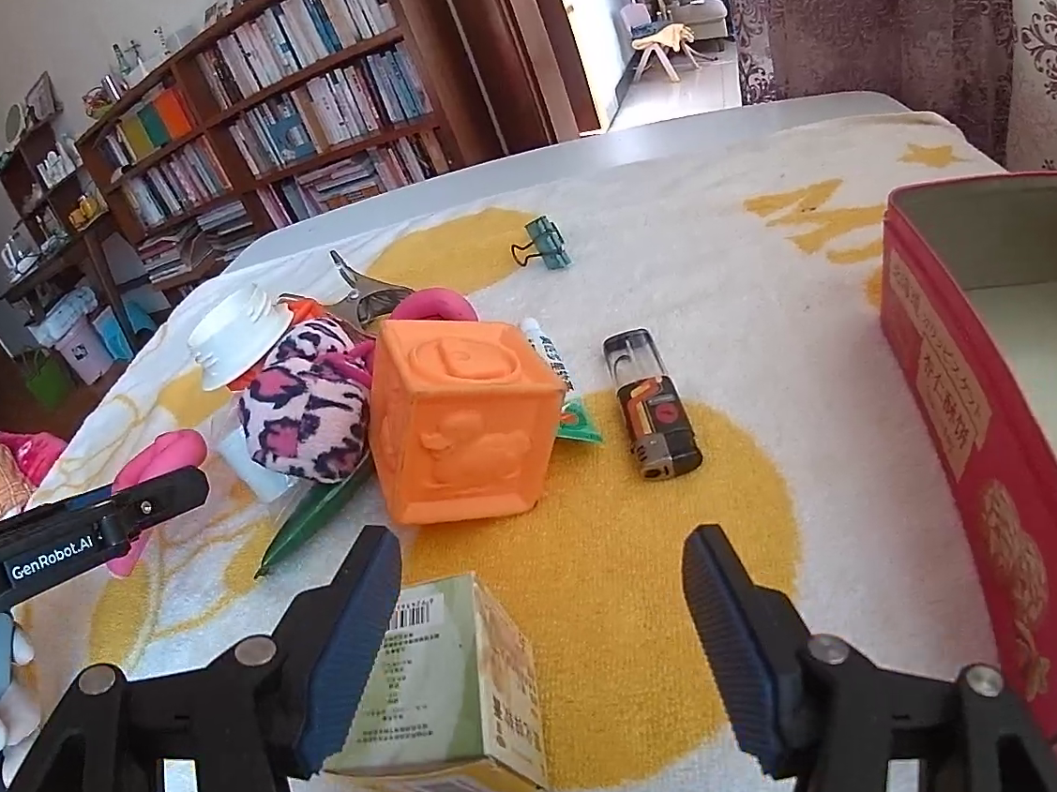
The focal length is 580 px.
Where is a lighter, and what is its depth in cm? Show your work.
Location: (650, 420)
Edge pixels: (622, 415), (678, 394)
Span in pixels = √((678 - 622)² + (415 - 394)²) = 60 px
True span ≈ 2.3 cm
Distance = focal length · true span / span in pixels = 580 · 2.3 / 60 = 22.2 cm
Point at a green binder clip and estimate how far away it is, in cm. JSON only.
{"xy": [547, 246], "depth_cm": 33.7}
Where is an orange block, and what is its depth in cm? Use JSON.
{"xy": [462, 425], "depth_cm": 17.8}
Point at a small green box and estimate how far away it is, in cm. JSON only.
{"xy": [448, 687], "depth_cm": 11.3}
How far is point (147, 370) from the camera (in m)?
0.455
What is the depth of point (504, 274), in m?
0.357
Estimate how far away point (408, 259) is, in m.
0.427
